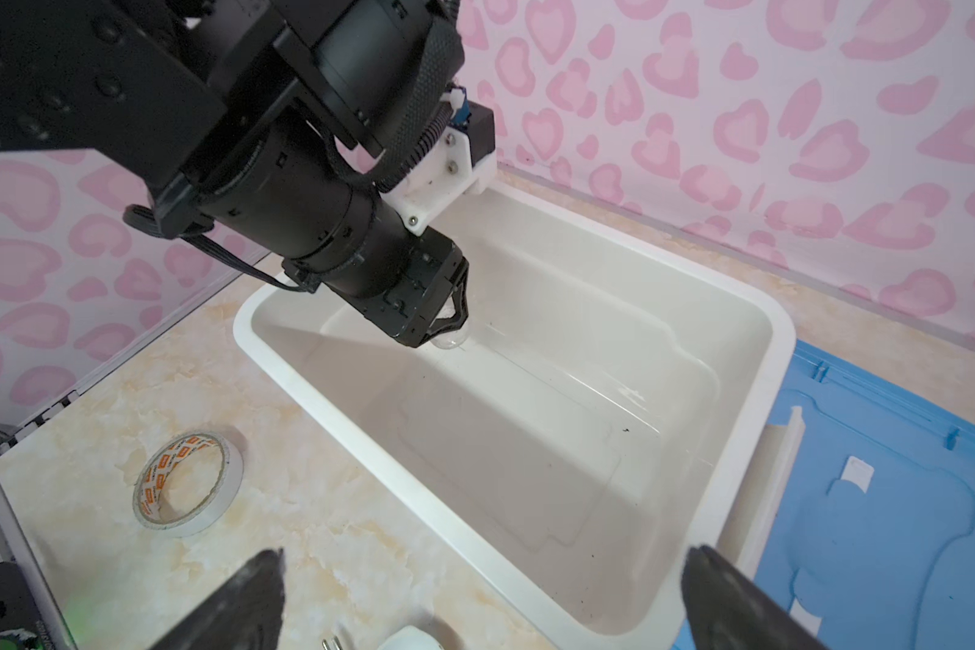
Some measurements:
To reach the blue lid located at <918, 550>, the tape roll located at <194, 522> would have to move horizontally in the image, toward the right.
Measured against the white tub located at <564, 440>, the tape roll located at <194, 522> falls to the left in the image.
Considering only the image's vertical axis, the way the blue lid located at <918, 550> lies from the white tub located at <564, 440> is down.
